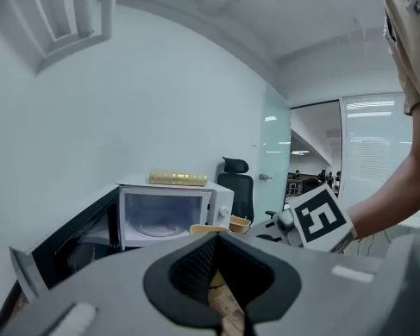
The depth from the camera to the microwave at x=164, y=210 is 62 cm.
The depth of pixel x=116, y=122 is 81 cm.
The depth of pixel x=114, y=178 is 84 cm.
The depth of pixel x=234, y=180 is 124 cm.
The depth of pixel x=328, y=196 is 12 cm.
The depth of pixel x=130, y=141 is 88 cm.
